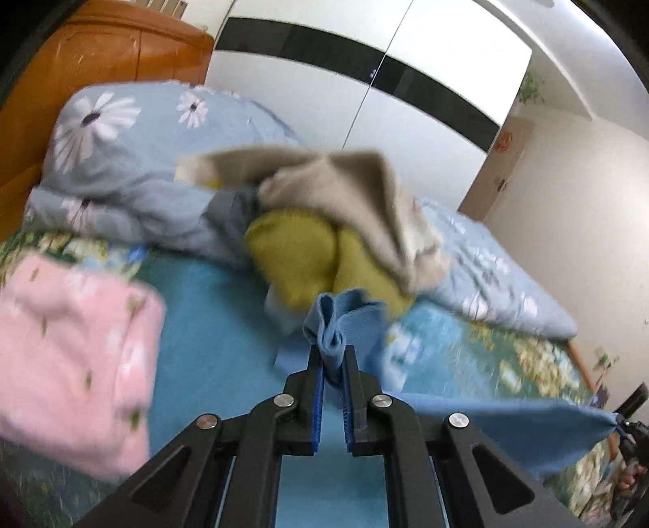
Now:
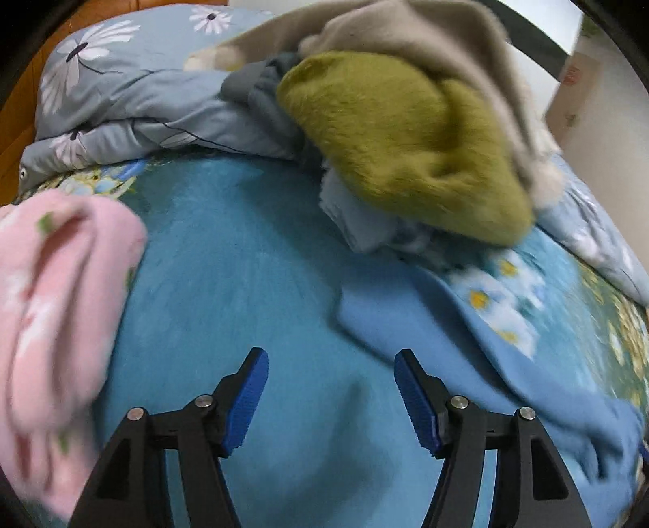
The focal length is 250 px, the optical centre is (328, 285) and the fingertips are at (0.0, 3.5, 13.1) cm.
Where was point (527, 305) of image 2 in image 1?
[400, 360]
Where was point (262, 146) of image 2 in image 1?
[229, 259]
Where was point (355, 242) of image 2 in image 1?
[283, 330]
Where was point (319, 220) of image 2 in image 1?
[264, 316]
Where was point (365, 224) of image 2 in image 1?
[288, 319]
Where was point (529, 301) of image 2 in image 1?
[402, 358]
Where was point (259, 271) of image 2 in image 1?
[230, 344]
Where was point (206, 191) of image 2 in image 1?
[195, 289]
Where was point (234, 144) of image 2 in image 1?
[212, 255]
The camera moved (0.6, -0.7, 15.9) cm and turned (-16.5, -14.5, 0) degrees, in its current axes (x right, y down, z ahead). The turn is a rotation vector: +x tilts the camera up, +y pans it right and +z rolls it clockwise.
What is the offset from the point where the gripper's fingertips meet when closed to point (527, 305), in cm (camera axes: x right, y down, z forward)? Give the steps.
In image 1: (400, 360)
Lens distortion: too large to triangulate
Depth ≈ 20.1 cm
Right of the camera ≈ 21.2 cm
Down from the camera ≈ 2.1 cm
Offset = (right, down, depth) − fingertips = (21.2, 2.1, 20.1) − (0.0, 3.5, 13.1) = (21.2, -1.4, 7.0) cm
Would the fingertips close on that exact spot? no
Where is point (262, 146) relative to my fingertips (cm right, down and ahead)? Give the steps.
In image 1: (229, 259)
Lens distortion: too large to triangulate
Depth ≈ 23.2 cm
Right of the camera ≈ -7.1 cm
Down from the camera ≈ -15.0 cm
Offset = (right, down, depth) − fingertips = (-7.1, -15.0, 23.2) − (0.0, 3.5, 13.1) = (-7.1, -18.5, 10.1) cm
Would the fingertips close on that exact spot? no
